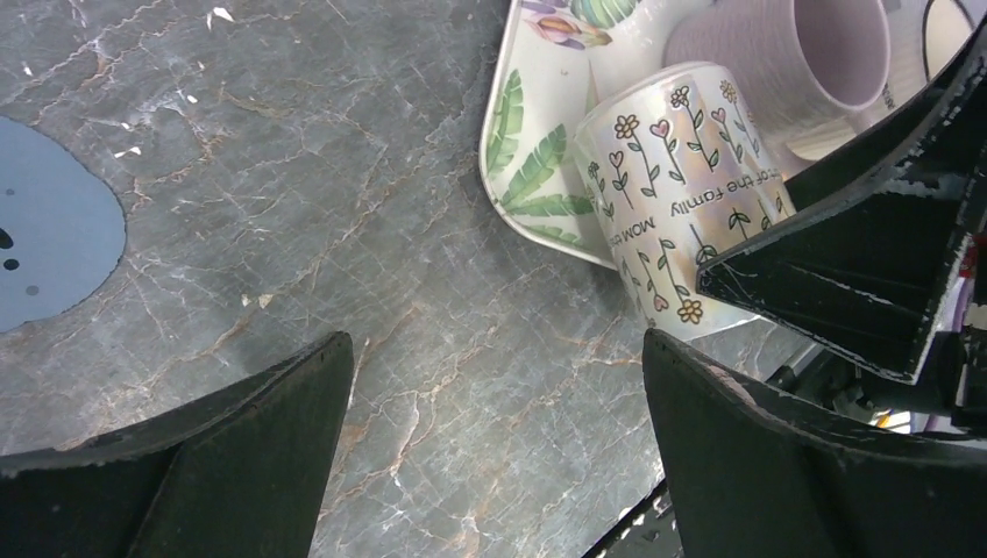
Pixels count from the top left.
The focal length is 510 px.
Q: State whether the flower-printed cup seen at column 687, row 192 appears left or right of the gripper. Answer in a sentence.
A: The lateral correction needed for the flower-printed cup seen at column 687, row 192 is to the right.
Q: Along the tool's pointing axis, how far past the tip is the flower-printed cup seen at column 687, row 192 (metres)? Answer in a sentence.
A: The approach depth from the fingertips to the flower-printed cup seen at column 687, row 192 is about 0.088 metres.
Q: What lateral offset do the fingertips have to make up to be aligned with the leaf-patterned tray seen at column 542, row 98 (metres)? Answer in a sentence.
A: The lateral shift required before the jaws line up with the leaf-patterned tray seen at column 542, row 98 is 0.027 metres to the right.
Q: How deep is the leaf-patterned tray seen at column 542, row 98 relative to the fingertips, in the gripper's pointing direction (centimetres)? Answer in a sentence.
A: The forward offset of the leaf-patterned tray seen at column 542, row 98 from the gripper's fingertips along the gripper's pointing direction is 18.2 centimetres.
